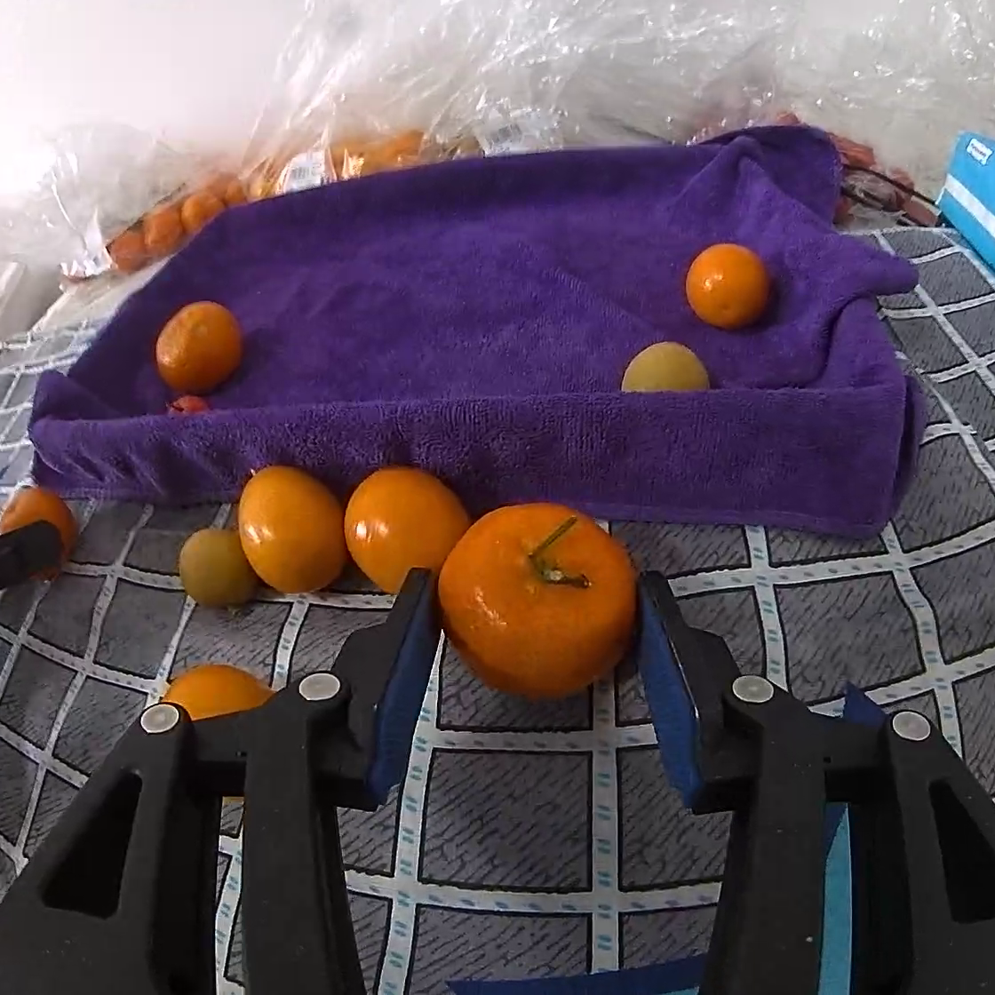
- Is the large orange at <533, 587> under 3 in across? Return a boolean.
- True
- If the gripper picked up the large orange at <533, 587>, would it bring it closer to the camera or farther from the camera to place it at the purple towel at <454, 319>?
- Farther
